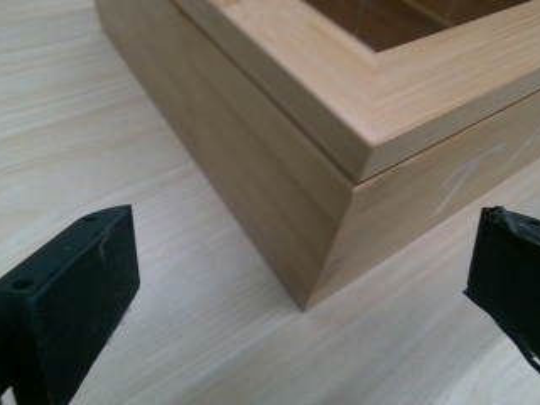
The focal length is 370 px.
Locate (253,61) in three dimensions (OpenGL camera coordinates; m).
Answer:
(-0.004, 0.036, -0.095)

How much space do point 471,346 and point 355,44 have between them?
116 millimetres

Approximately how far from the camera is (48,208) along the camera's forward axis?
158 millimetres

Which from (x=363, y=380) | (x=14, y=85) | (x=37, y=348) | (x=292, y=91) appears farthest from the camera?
(x=14, y=85)

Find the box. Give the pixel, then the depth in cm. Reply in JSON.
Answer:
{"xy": [318, 169], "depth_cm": 9.0}

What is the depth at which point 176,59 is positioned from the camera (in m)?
0.145

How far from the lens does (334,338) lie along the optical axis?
0.437 feet

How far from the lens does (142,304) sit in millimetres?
136

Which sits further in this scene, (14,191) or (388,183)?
(14,191)

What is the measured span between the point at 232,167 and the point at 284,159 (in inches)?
1.63

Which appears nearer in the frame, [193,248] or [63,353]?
[63,353]

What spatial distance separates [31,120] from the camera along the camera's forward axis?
19.0 centimetres

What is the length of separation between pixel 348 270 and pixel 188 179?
0.286 feet

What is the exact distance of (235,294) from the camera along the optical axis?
0.461 feet

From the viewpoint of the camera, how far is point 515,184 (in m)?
0.187

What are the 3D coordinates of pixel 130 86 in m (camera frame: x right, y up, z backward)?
(-0.081, 0.067, -0.213)

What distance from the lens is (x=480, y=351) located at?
0.134 metres

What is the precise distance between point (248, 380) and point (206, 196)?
8.0 centimetres
